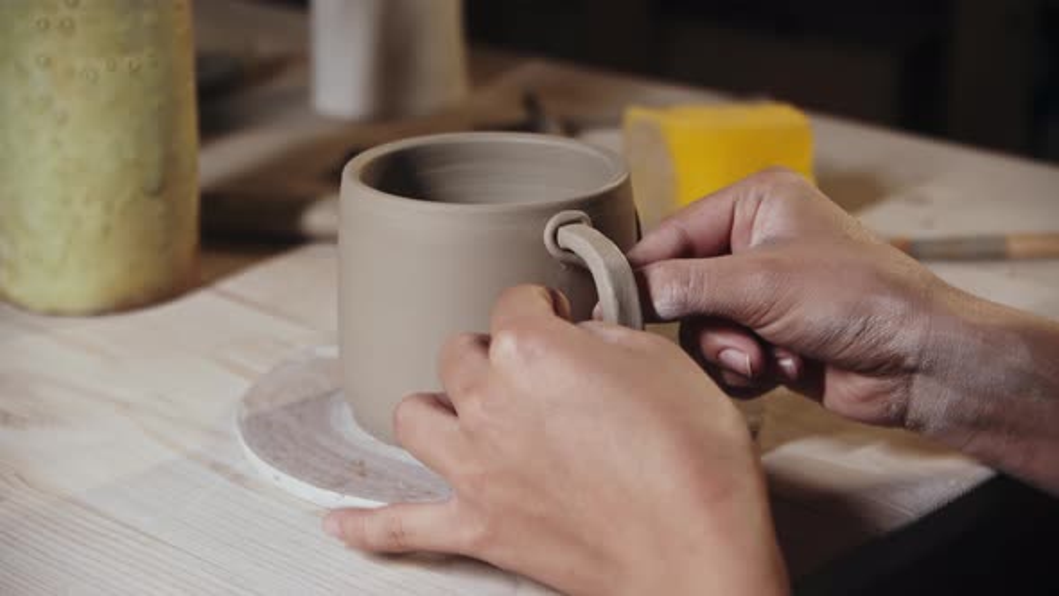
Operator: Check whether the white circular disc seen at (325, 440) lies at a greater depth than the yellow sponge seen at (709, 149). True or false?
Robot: False.
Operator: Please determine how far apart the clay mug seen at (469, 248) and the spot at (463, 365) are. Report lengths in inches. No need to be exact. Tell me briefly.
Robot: Around 2 in, point to point.
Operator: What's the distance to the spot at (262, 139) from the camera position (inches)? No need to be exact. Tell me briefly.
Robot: 42 in.
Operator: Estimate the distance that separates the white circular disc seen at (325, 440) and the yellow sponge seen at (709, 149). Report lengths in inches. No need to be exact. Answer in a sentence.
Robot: My estimate is 9 in.
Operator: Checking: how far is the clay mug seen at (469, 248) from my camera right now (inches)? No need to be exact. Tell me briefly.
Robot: 27 in, roughly.
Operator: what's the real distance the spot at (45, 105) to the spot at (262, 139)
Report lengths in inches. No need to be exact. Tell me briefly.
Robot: Around 10 in, point to point.
